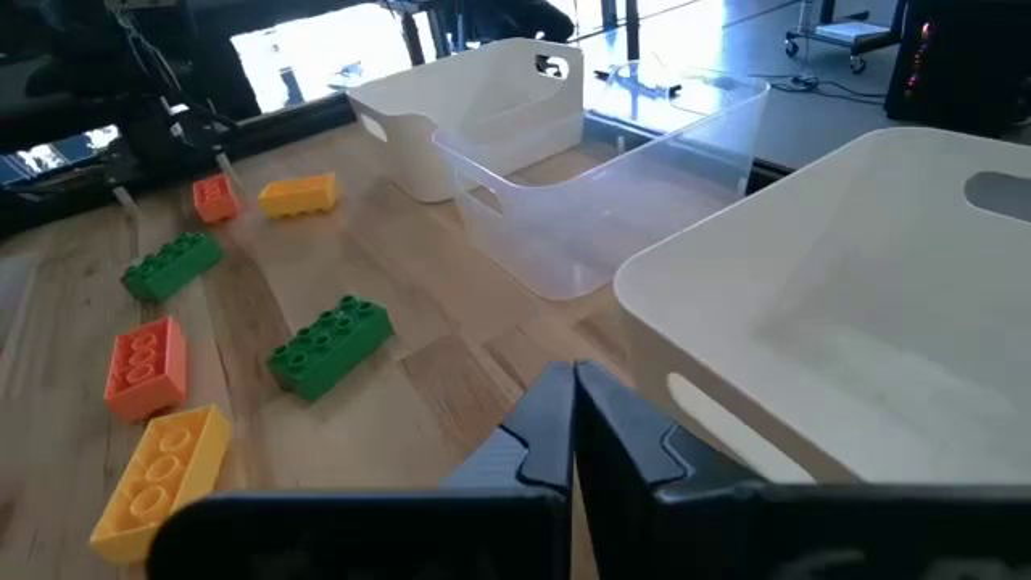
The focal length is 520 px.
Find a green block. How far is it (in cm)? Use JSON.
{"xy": [331, 345], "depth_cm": 28.8}
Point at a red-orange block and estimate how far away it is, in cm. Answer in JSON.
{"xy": [145, 389], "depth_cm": 27.8}
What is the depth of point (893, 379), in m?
0.233
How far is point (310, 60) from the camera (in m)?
2.928
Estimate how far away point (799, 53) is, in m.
3.468
